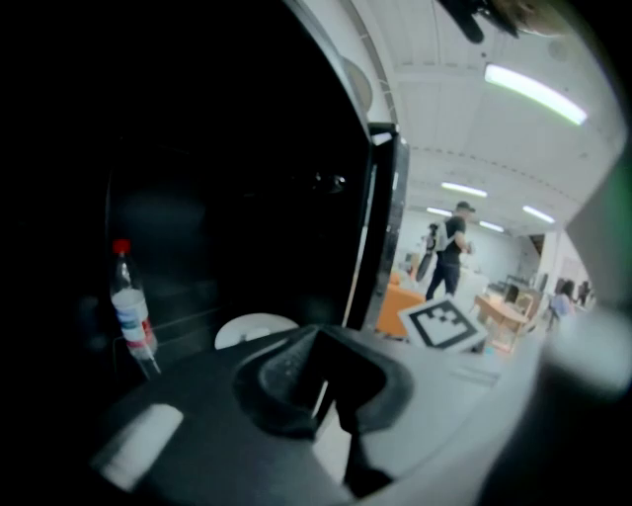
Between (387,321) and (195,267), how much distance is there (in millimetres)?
1292

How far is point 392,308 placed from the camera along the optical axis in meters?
1.068

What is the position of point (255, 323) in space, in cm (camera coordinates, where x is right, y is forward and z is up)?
(-11.9, 25.3, -13.3)

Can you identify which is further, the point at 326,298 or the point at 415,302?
the point at 415,302

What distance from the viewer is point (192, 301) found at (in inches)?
10.93

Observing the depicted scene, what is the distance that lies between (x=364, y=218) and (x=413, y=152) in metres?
3.641

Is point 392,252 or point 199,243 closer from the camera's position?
point 392,252

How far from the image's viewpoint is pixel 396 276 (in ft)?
5.235

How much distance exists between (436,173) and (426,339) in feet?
14.559

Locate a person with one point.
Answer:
[452, 247]

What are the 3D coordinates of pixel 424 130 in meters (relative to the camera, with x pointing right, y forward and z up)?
(1.801, 1.781, 2.085)

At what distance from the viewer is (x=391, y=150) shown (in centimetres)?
19.0

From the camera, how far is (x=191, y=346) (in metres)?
0.272

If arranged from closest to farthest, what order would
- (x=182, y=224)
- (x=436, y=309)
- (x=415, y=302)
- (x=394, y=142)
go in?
(x=436, y=309) < (x=394, y=142) < (x=182, y=224) < (x=415, y=302)

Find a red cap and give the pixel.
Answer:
[121, 246]

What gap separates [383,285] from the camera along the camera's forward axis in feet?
0.761

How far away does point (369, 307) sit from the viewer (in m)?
0.228

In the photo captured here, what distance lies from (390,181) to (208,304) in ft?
1.534

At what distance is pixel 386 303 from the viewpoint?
3.577ft
